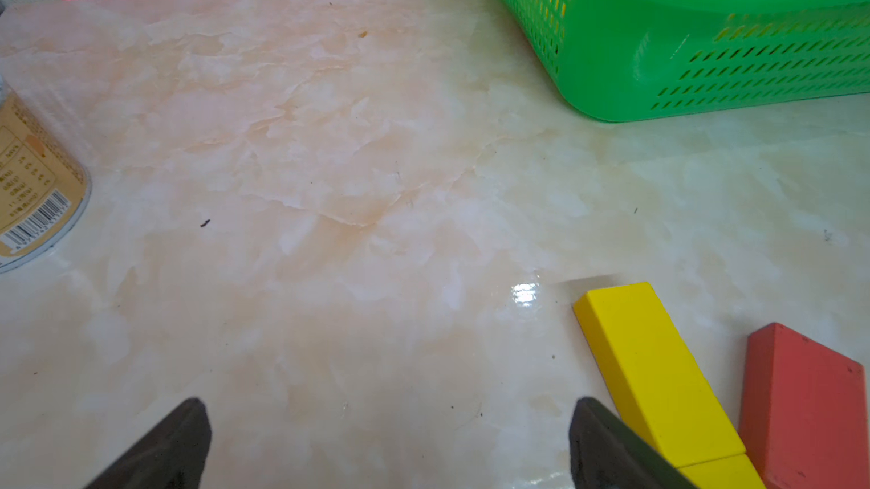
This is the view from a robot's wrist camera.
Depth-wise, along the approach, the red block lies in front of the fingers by 33 millimetres.
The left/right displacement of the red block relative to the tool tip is 152 millimetres right.
